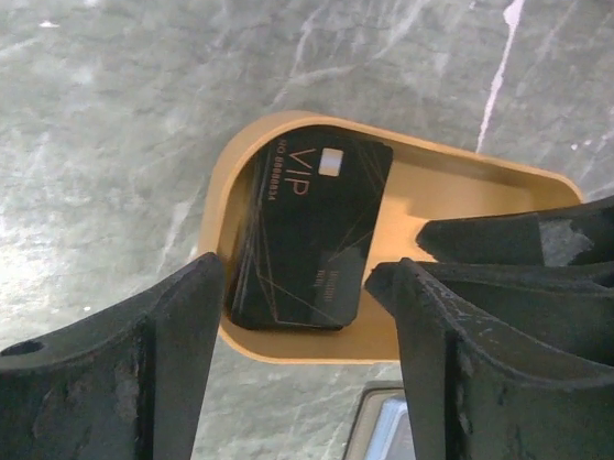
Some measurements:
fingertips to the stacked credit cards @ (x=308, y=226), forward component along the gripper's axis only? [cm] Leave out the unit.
3.9

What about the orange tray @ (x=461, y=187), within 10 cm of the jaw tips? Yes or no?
No

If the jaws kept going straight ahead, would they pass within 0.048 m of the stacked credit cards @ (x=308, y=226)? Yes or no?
Yes

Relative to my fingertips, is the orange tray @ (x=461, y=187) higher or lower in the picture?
Higher

